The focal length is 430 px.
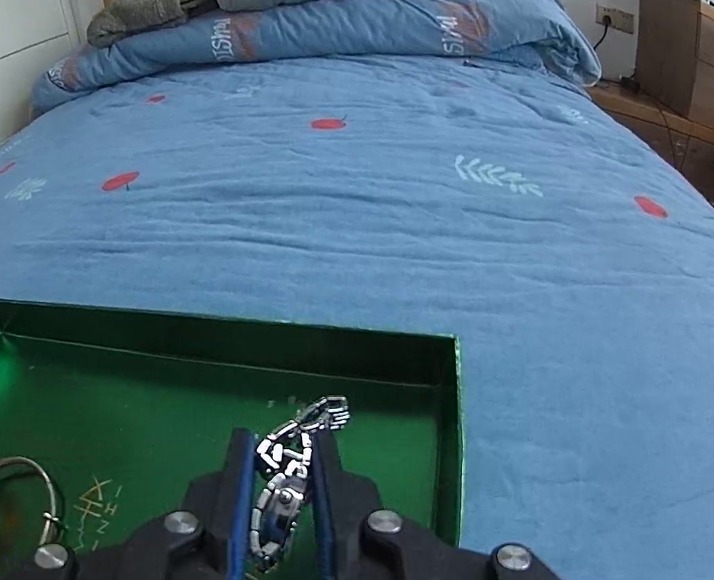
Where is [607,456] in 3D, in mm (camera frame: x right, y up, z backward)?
(124, -74, -168)

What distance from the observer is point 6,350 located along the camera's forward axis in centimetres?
20.9

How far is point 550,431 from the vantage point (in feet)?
0.59

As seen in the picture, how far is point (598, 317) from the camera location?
0.789 ft

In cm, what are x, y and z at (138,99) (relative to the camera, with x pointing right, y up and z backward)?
(-43.0, 40.9, -73.5)

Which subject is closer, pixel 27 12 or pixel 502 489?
pixel 502 489

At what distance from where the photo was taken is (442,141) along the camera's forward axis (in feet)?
1.50

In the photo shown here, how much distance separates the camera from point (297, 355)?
7.72 inches

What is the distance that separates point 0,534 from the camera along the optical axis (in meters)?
0.12

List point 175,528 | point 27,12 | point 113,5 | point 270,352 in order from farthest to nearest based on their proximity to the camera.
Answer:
point 27,12
point 113,5
point 270,352
point 175,528

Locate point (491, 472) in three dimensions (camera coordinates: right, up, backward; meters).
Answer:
(0.061, -0.076, -0.166)

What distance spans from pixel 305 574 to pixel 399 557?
0.305 feet

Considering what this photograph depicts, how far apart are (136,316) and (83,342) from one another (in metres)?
0.05

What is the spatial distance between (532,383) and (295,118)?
17.84 inches

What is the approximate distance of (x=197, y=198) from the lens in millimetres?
357

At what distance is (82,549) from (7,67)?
5.365ft

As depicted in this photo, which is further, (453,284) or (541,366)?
(453,284)

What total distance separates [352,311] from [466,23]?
92.3cm

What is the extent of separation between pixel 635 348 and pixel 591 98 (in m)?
1.14

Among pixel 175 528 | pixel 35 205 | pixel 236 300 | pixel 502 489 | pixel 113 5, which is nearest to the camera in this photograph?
pixel 175 528

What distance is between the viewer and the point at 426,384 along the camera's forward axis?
19.4 centimetres

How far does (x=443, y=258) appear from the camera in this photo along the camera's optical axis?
0.940 feet

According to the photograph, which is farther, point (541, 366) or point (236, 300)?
point (236, 300)
